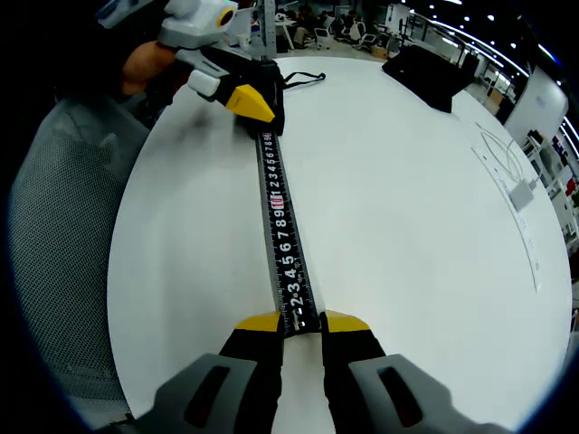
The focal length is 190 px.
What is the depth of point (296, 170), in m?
0.186
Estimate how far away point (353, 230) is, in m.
0.157
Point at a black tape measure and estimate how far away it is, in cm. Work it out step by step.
Location: (288, 270)
Opposite edges: (265, 236), (297, 229)
Span in pixels = √((297 - 265)² + (236 - 229)²) = 33 px
True span ≈ 2.4 cm
Distance from the camera = focal length · true span / span in pixels = 190 · 2.4 / 33 = 13.8 cm
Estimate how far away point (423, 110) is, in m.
0.272
